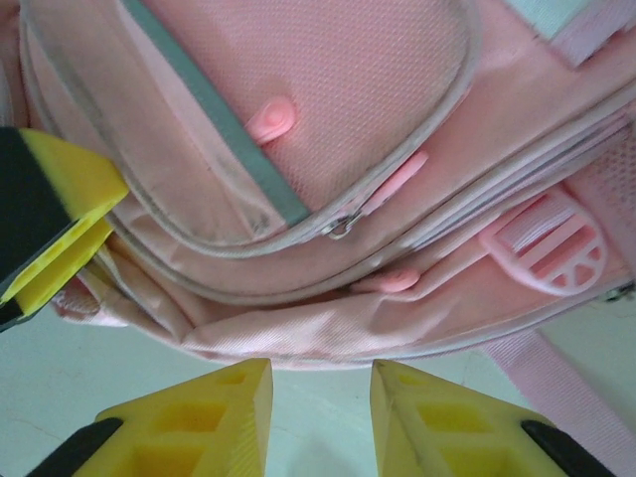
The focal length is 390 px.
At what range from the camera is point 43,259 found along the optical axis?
0.13m

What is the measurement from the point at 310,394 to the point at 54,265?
14.6 cm

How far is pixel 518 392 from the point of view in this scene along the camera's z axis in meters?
0.19

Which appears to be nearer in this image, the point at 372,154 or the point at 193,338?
the point at 372,154

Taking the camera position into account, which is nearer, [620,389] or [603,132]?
[603,132]

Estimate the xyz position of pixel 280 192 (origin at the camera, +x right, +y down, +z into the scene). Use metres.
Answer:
(-0.013, -0.017, 0.145)

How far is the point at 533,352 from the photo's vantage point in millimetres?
183

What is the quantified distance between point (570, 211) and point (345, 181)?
0.08 meters

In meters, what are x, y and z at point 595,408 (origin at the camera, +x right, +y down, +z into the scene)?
(0.127, 0.077, 0.175)

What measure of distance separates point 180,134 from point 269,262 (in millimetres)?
66

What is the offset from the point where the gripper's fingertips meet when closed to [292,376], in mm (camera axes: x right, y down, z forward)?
(-15, 47, 133)

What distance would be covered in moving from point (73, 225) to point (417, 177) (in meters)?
0.12

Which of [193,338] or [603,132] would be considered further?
[193,338]

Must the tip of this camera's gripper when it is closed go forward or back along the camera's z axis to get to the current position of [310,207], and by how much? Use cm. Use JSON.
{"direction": "forward", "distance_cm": 5.1}

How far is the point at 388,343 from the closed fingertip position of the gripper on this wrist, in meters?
0.07

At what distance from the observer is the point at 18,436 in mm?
308

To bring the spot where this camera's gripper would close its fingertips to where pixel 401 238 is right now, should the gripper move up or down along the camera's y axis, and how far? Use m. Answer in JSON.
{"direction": "up", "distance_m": 0.033}

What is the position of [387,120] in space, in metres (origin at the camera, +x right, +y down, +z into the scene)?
(0.024, -0.040, 0.133)

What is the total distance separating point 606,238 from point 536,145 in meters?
0.04

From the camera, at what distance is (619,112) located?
0.12 meters

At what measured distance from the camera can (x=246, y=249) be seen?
0.15 meters

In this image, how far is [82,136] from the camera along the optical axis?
0.18m

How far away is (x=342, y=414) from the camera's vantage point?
217mm

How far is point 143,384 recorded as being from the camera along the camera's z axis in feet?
0.87

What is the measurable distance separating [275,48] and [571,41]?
0.10 meters
